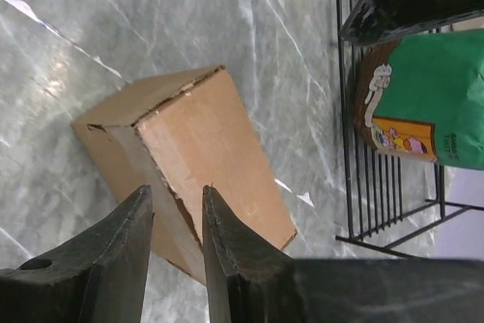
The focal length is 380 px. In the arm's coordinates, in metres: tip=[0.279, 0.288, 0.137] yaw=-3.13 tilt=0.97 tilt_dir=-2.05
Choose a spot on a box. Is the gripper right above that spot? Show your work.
Box: pixel (176, 133)
Going straight down, the gripper lands at: (76, 164)
Offset right in the image: about 0.014 m
Offset up in the image: about 0.023 m
Image right, in the arm's axes = (cos(yaw), sin(yaw)) = (cos(-3.13), sin(-3.13)) = (-1.000, -0.012)
Image up, in the arm's axes = (-sin(yaw), cos(yaw)) = (0.012, -1.000)
Move = offset right * image right + offset up * image up = 0.014 * (-1.000, -0.012) + 0.023 * (0.012, -1.000) = (-0.014, -0.023) m
Target = tip + move = (0.279, 0.288) + (-0.014, -0.023) = (0.265, 0.265) m
Length of the move = sqrt((-0.014)^2 + (-0.023)^2) = 0.027 m
Lined up (within 0.02 m)? 0.027 >= 0.02, so no
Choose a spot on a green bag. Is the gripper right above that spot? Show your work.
Green bag: pixel (420, 96)
Going straight down, the gripper lands at: (76, 164)
Offset right in the image: about 0.279 m
Offset up in the image: about 0.051 m
Image right, in the arm's axes = (cos(yaw), sin(yaw)) = (cos(-3.13), sin(-3.13)) = (-1.000, -0.012)
Image up, in the arm's axes = (-sin(yaw), cos(yaw)) = (0.012, -1.000)
Move = offset right * image right + offset up * image up = 0.279 * (-1.000, -0.012) + 0.051 * (0.012, -1.000) = (-0.278, -0.054) m
Target = tip + move = (0.279, 0.288) + (-0.278, -0.054) = (0.001, 0.234) m
Length of the move = sqrt((-0.278)^2 + (-0.054)^2) = 0.283 m
Lined up (within 0.02 m)? 0.283 >= 0.02, so no
